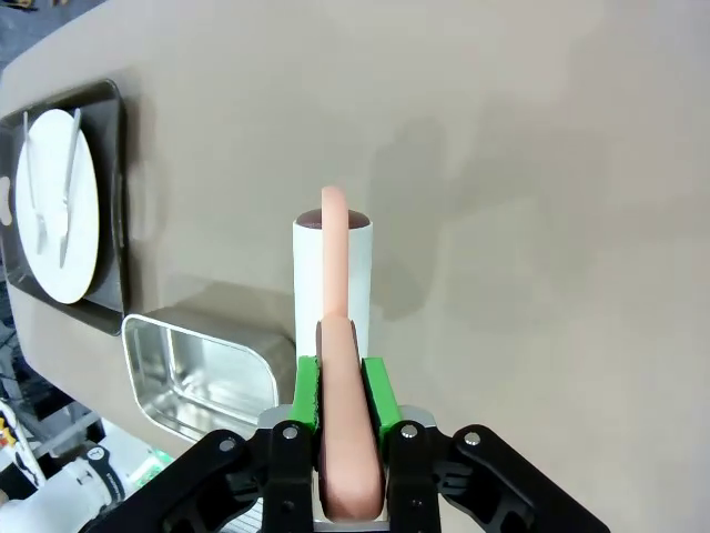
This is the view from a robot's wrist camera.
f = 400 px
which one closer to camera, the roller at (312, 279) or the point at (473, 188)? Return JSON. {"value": "roller at (312, 279)"}
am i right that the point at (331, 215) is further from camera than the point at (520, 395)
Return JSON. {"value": false}
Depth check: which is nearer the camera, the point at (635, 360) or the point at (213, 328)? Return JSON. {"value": "point at (635, 360)"}
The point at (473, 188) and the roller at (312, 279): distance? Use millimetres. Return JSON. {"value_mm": 136}
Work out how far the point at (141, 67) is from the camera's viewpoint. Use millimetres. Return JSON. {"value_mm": 331}
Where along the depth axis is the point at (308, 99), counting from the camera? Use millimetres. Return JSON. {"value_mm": 285}
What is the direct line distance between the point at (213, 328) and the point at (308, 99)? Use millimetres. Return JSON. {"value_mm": 206}
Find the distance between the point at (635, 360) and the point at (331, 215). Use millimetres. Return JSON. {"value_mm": 251}
